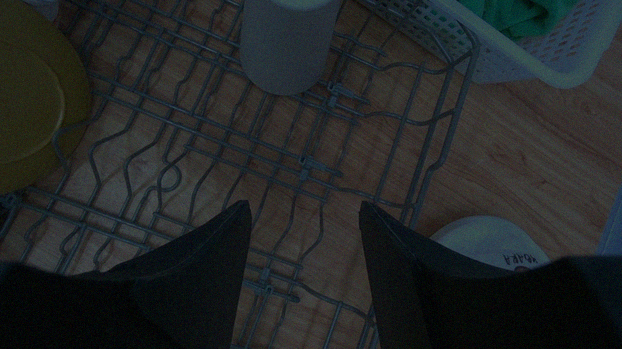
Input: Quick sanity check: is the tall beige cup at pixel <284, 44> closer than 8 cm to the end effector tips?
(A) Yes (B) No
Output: (B) No
